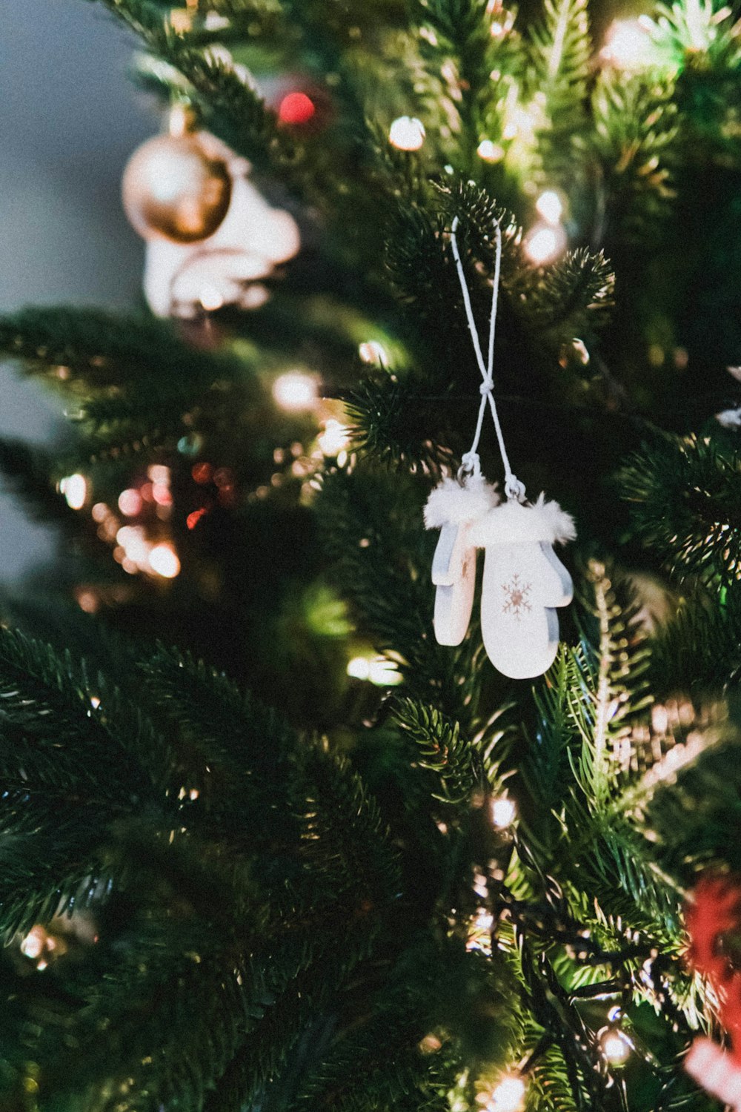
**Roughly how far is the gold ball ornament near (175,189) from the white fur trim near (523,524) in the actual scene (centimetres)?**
~30 centimetres

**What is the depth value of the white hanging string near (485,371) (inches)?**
~12 inches

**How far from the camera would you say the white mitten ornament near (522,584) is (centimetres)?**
~29 centimetres

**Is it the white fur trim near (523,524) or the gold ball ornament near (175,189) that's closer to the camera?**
the white fur trim

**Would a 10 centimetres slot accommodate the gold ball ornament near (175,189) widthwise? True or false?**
true

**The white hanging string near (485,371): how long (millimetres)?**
~94 millimetres

